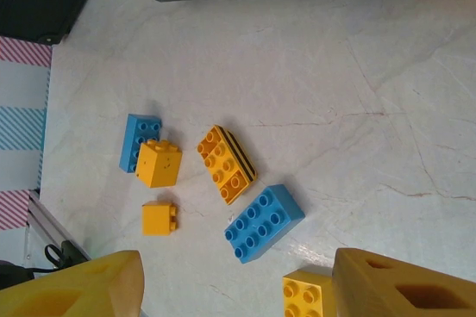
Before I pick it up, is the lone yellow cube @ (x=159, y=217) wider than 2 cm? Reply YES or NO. YES.
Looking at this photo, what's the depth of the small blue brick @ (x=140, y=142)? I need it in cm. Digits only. 37.1
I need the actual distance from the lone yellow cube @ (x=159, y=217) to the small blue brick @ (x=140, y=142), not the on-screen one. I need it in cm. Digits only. 8.4
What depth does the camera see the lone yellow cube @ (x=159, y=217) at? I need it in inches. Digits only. 13.8
